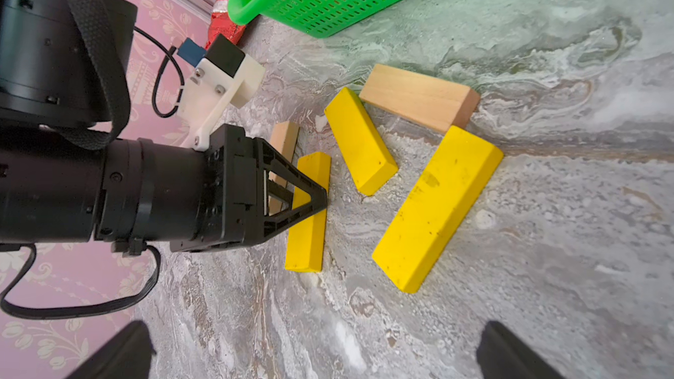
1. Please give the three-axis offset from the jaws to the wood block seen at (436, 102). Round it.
Estimate: 8 centimeters right, 2 centimeters up and 14 centimeters forward.
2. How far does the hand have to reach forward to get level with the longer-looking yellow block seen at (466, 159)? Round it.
10 centimeters in the pointing direction.
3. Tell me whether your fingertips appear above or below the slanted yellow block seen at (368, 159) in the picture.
The fingertips appear below the slanted yellow block seen at (368, 159) in the picture.
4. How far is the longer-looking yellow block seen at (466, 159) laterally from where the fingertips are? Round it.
8 centimeters right.
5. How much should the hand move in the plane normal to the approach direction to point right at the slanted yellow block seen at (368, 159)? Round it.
To center the slanted yellow block seen at (368, 159) on the tool axis, the gripper moves 4 centimeters right and 3 centimeters down.
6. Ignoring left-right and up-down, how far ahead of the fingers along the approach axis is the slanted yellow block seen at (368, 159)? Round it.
About 15 centimeters.
